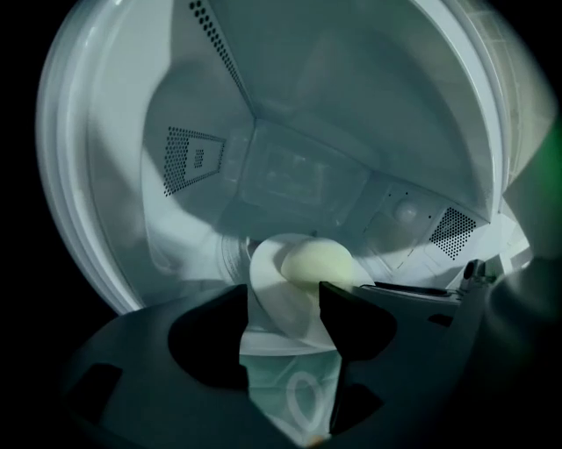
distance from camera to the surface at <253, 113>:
7 in
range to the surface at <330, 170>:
11 in
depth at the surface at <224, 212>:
8 in
